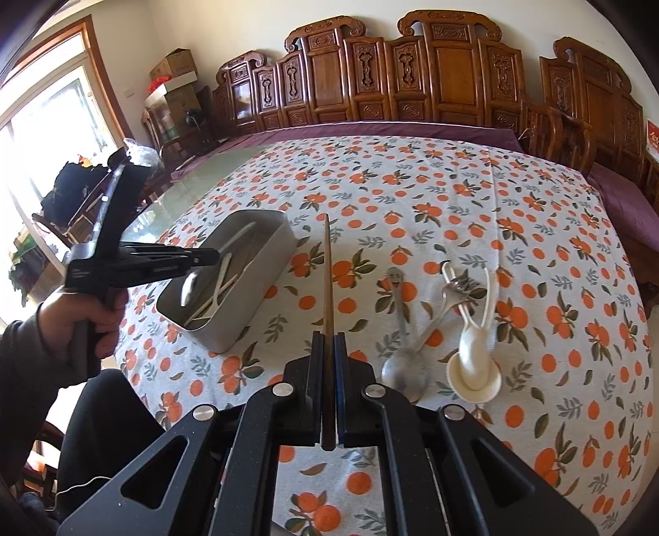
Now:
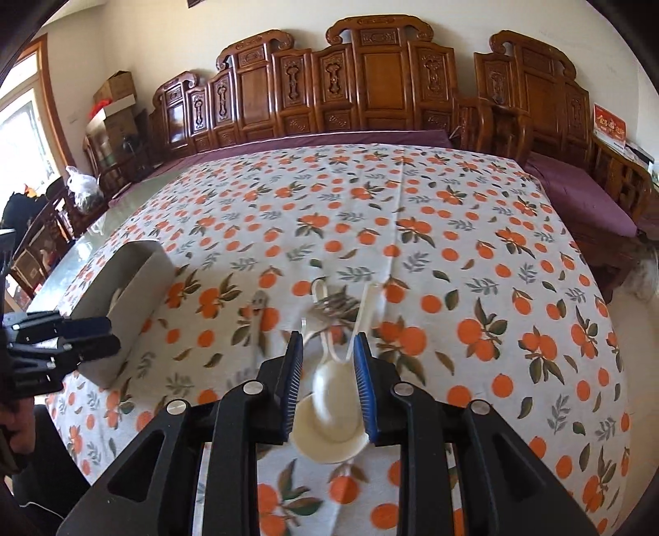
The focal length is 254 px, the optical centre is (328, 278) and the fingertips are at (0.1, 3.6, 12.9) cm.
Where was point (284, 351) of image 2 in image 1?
[426, 318]
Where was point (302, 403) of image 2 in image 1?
[452, 359]
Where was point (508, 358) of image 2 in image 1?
[578, 339]
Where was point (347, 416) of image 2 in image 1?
[483, 370]
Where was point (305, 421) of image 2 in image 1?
[454, 372]
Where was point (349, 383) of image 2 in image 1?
[484, 344]
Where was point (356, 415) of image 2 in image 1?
[487, 370]
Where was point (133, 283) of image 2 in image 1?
[263, 250]
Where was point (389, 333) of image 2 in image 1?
[503, 310]
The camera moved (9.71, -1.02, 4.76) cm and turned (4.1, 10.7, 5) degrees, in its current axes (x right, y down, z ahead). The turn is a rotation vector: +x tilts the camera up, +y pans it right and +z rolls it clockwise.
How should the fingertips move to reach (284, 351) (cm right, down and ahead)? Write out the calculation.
In image 1: (426, 318)
Lens distortion: too large to triangulate
Estimated depth ≈ 21.6 cm
Right of the camera ≈ -3.9 cm
Down from the camera ≈ 6.4 cm
From the fingertips = (right, down, depth) − fingertips = (-3.9, 6.4, 21.6) − (0.1, 3.6, 12.9) = (-4.0, 2.8, 8.7) cm
If I closed now, would that point be between the fingertips? no
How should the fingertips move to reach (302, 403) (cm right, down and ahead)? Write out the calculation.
In image 1: (452, 359)
Lens distortion: too large to triangulate
Estimated depth ≈ 16.3 cm
Right of the camera ≈ -1.8 cm
Down from the camera ≈ 8.8 cm
From the fingertips = (right, down, depth) − fingertips = (-1.8, 8.8, 16.3) − (0.1, 3.6, 12.9) = (-1.9, 5.2, 3.4) cm
If I closed now, would that point be between the fingertips? no
